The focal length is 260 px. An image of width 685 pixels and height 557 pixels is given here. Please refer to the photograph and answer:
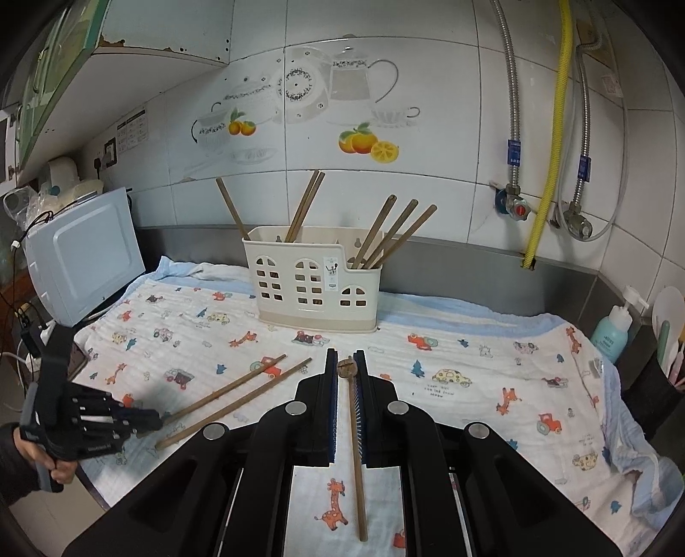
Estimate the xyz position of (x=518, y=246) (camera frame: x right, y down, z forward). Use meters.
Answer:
(0.319, -0.081, 0.393)

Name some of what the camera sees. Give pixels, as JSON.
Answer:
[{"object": "lifted chopstick", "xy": [356, 449]}]

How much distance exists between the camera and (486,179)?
0.36m

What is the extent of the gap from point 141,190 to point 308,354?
0.66 m

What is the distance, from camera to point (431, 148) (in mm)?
359

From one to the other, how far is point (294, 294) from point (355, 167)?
0.23 meters

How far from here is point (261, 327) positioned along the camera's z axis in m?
0.41

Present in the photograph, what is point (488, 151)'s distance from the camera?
332 millimetres

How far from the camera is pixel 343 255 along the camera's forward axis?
1.082 feet

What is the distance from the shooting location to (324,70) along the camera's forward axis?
12.80 inches

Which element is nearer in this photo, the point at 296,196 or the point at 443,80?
the point at 443,80

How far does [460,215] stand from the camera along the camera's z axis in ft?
1.31

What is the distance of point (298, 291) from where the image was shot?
37.1cm

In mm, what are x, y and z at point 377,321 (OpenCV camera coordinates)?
(57, 48, 417)

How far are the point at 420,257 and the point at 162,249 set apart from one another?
2.086ft

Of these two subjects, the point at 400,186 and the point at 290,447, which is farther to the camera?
the point at 400,186

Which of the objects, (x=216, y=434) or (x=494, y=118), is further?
(x=494, y=118)

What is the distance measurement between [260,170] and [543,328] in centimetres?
59.5
